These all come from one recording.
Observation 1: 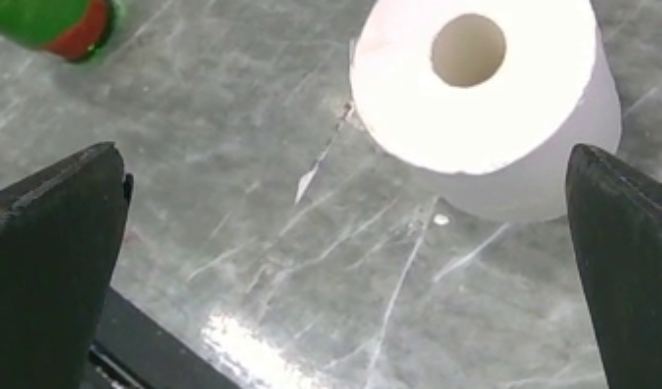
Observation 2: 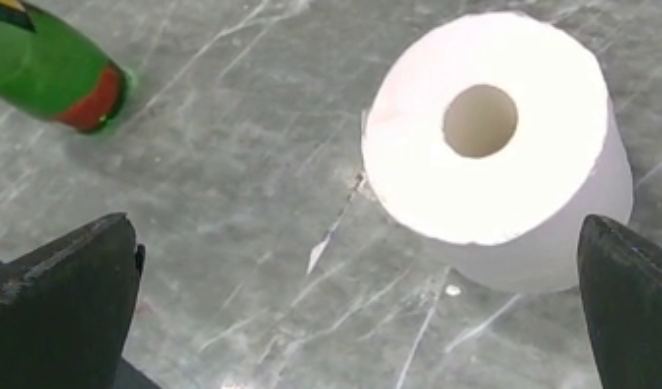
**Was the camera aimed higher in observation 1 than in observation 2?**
no

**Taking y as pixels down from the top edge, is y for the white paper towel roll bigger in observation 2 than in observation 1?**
yes

